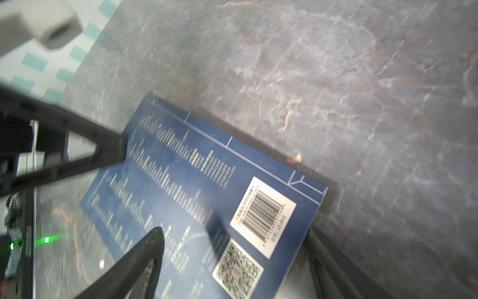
Could you tell me how far apart the barcode at (264, 209) and the navy book at (233, 207) really are? approx. 21 millimetres
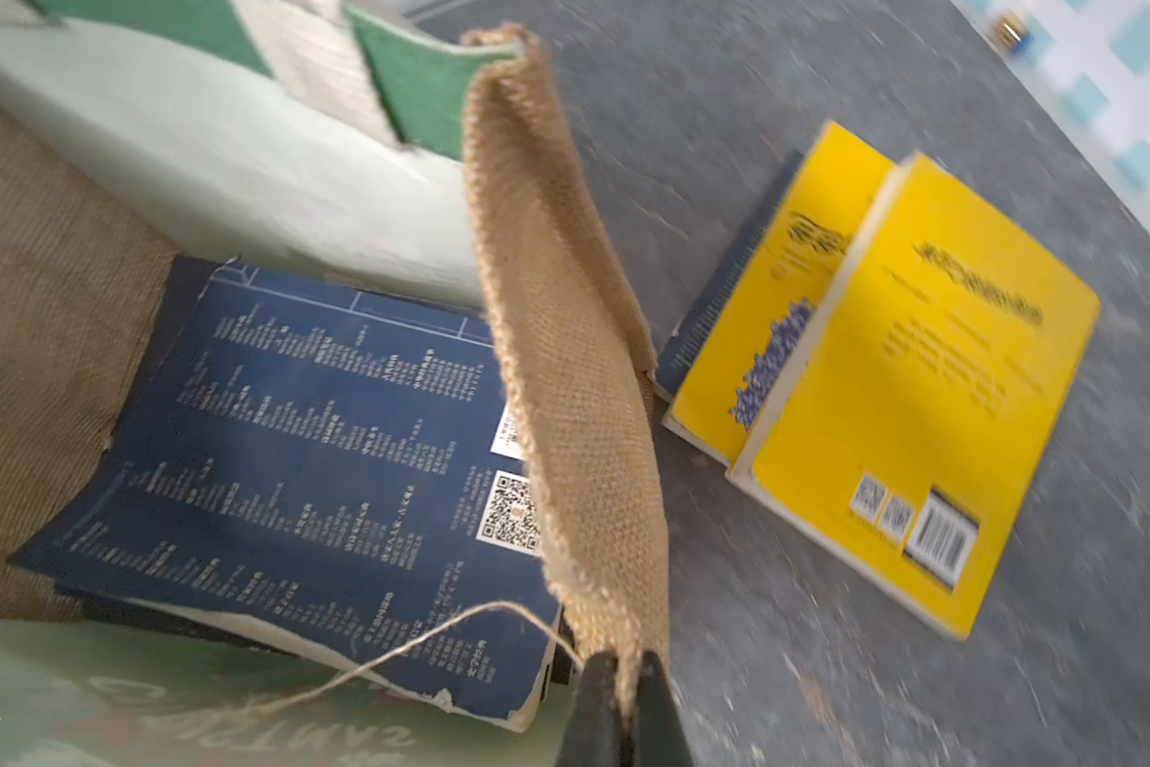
Could you tell me how far apart the yellow book at (903, 427) and the barcode at (941, 542) really are? approx. 60 millimetres
